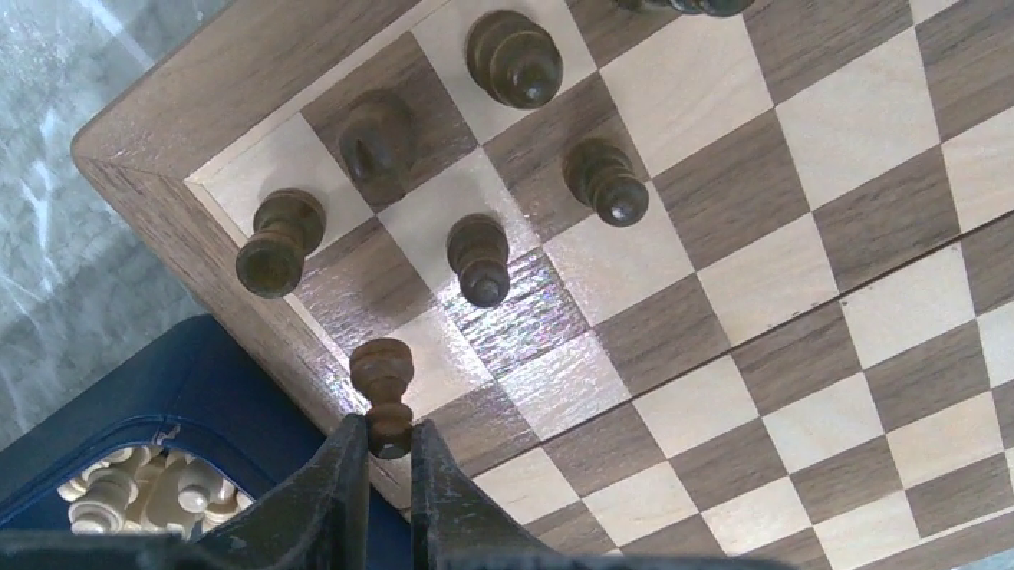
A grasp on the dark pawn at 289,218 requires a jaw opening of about 1.2 cm.
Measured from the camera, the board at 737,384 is 18.3 cm away.
